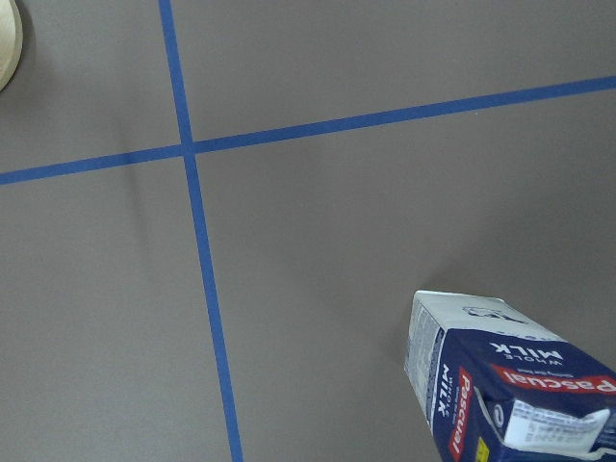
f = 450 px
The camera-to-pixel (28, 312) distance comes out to 39.7 centimetres.
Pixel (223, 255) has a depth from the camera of 38.4 centimetres.
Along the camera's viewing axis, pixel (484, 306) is 32.7 centimetres out.
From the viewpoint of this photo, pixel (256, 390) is 39.1 centimetres away.
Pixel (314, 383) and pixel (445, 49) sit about 29.9 centimetres from each other.
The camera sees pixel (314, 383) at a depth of 38.7 centimetres.
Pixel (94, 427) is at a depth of 40.1 centimetres.
